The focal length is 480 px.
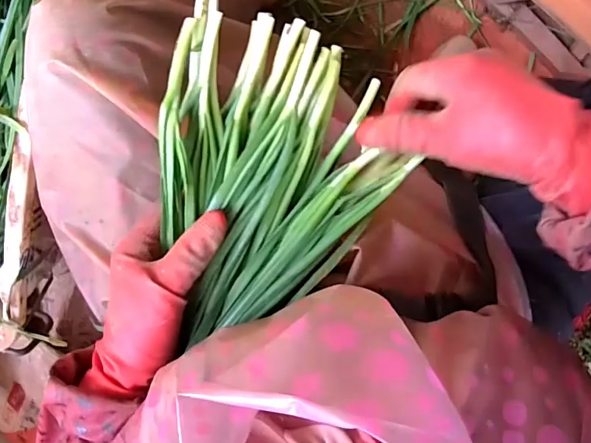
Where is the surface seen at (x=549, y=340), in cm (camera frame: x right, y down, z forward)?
(14.4, 6.9, 24.1)

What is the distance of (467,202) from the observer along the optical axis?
0.413 m

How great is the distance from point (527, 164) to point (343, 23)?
53.3cm

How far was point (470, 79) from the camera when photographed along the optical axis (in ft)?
0.786

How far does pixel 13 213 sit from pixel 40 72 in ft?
0.568

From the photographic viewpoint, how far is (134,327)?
0.925 feet

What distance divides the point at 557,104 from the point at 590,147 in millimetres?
29

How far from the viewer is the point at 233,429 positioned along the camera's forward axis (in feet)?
0.602

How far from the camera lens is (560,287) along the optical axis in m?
0.401

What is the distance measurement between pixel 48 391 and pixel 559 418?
301mm

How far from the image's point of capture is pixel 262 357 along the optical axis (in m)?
0.186

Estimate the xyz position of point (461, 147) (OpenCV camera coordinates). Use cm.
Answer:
(9.0, -4.1, 24.8)

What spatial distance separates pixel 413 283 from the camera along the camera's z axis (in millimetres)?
334

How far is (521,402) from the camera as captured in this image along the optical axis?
0.200m

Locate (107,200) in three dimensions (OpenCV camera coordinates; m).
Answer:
(-0.151, -0.017, 0.364)

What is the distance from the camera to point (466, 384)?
0.699 ft
